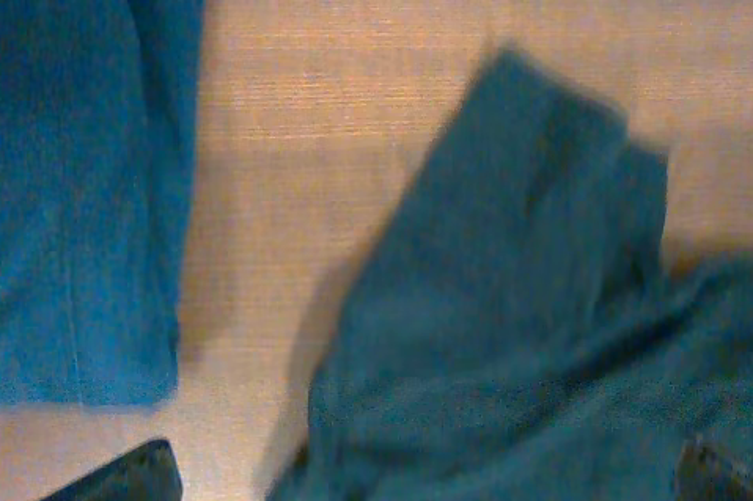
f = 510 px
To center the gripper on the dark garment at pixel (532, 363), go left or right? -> Right.
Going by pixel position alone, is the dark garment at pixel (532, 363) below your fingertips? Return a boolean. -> False.
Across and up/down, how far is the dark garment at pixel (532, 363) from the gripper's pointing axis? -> Right: 5.3 centimeters / down: 8.3 centimeters.
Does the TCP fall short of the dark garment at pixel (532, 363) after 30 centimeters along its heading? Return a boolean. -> False
